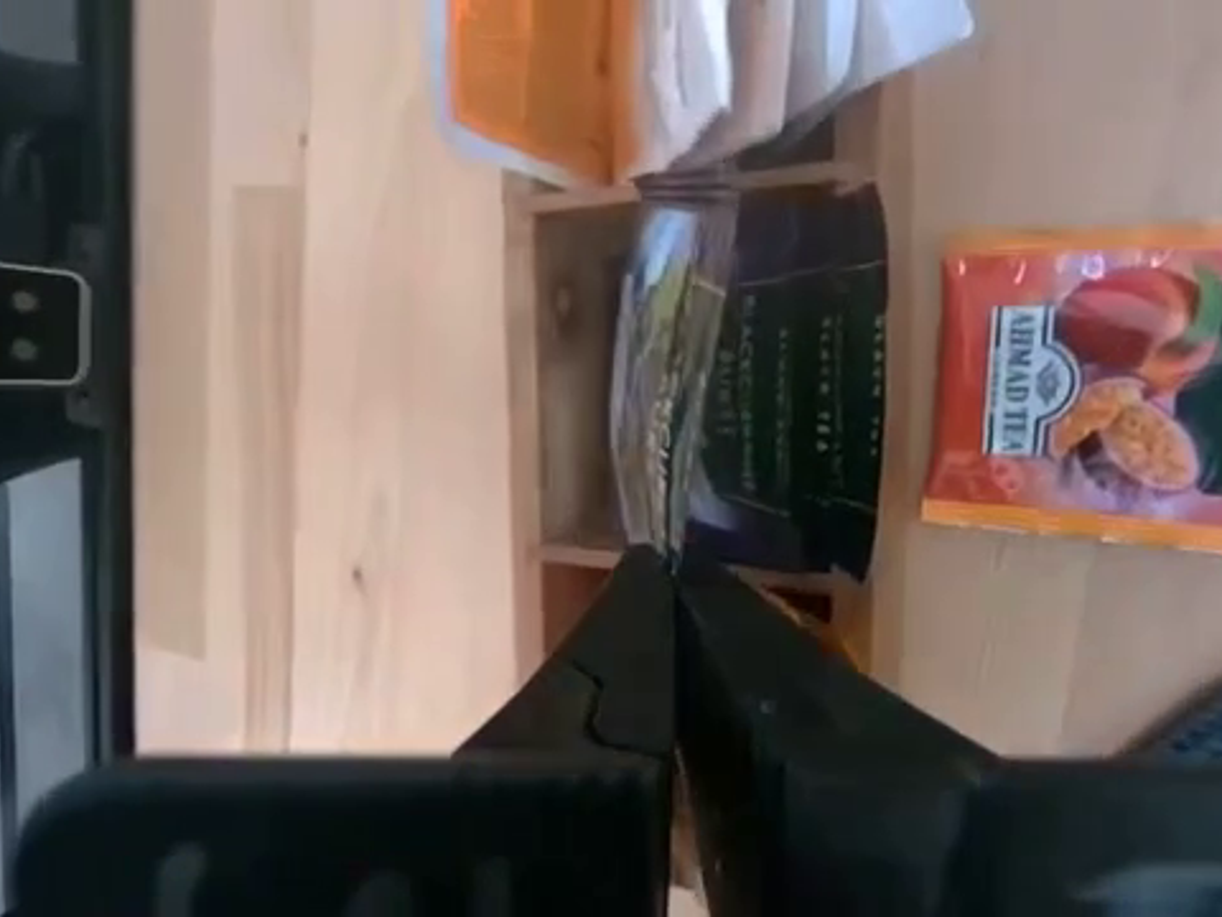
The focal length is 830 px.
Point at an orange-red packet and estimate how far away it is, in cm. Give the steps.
Location: (1164, 352)
Edges: (1145, 541), (1174, 226)
Span in pixels = sqrt((1174 - 1145)^2 + (541 - 226)^2) = 316 px
True span: about 6.4 cm
Distance from the camera = focal length * true span / span in pixels = 830 * 6.4 / 316 = 16.8 cm
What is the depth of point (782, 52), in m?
0.131
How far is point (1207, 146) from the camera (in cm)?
16.0
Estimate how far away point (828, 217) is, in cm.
14.4
